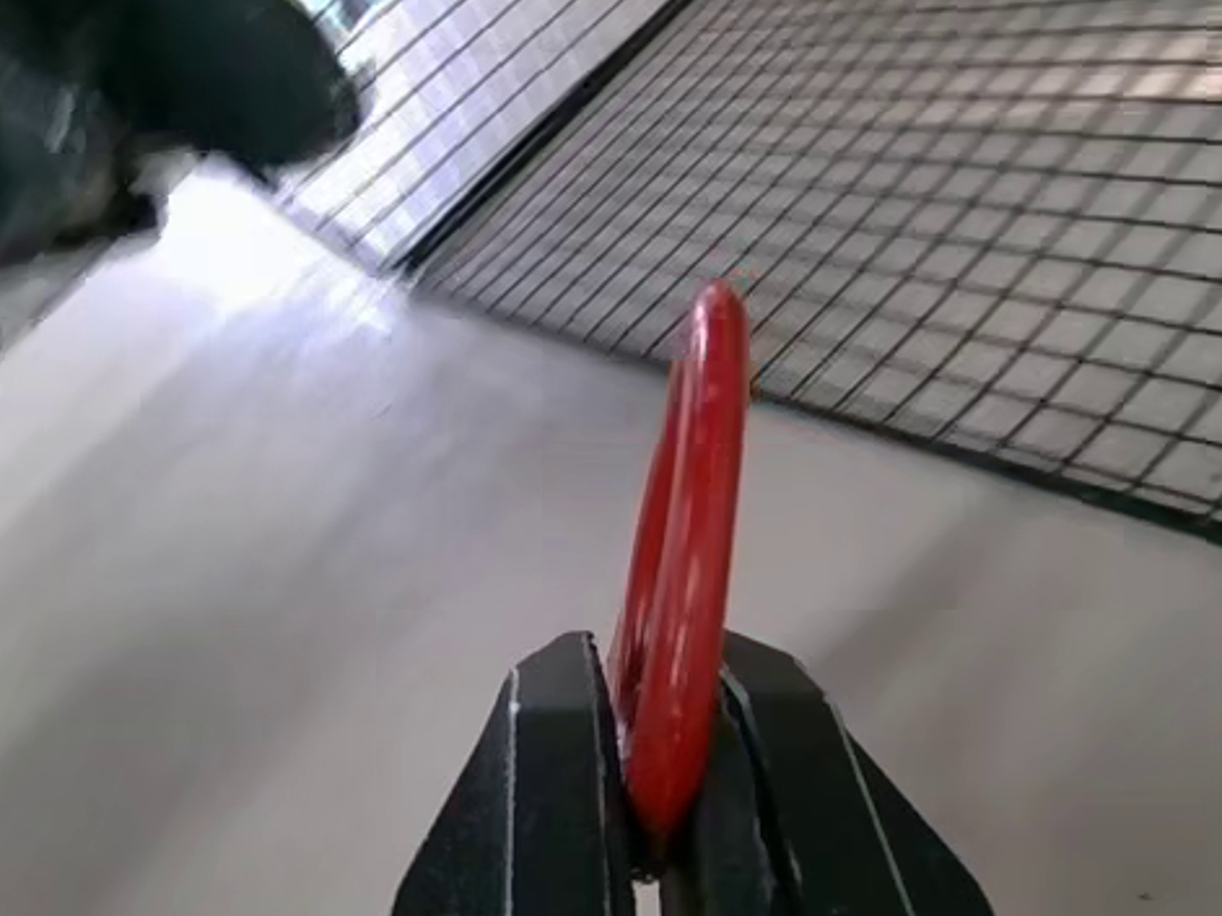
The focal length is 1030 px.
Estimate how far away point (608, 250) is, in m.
0.296
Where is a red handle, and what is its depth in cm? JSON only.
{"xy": [673, 631], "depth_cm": 6.7}
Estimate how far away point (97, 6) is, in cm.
15.6
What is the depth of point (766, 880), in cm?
6.4
